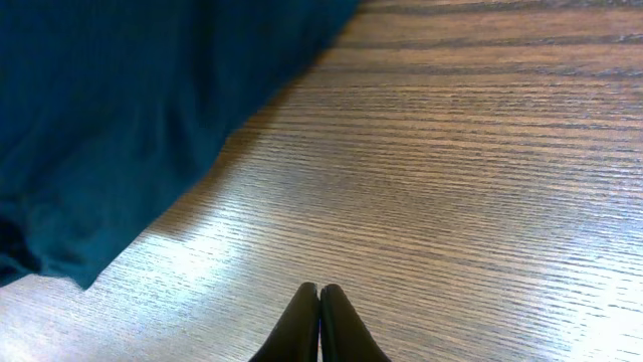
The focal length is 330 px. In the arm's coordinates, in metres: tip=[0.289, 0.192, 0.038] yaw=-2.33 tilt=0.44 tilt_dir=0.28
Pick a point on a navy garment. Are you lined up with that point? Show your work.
Navy garment: at (137, 76)
Where the gripper would land: (363, 238)
Gap right in the picture ≈ -0.105 m
Gap up in the picture ≈ 0.069 m
Picture right, in the arm's axes = (cos(yaw), sin(yaw)) = (cos(-2.33), sin(-2.33)) = (-0.688, -0.725)
Picture up, in the arm's axes = (-sin(yaw), cos(yaw)) = (0.725, -0.688)
Move = gap right * picture right + gap up * picture up = -0.105 * (-0.688, -0.725) + 0.069 * (0.725, -0.688) = (0.122, 0.029) m
Target = tip + move = (0.289, 0.192) + (0.122, 0.029) = (0.411, 0.221) m
Length of the move = sqrt(0.122^2 + 0.029^2) = 0.125 m
Lined up (within 0.02 m)? 0.125 >= 0.02, so no
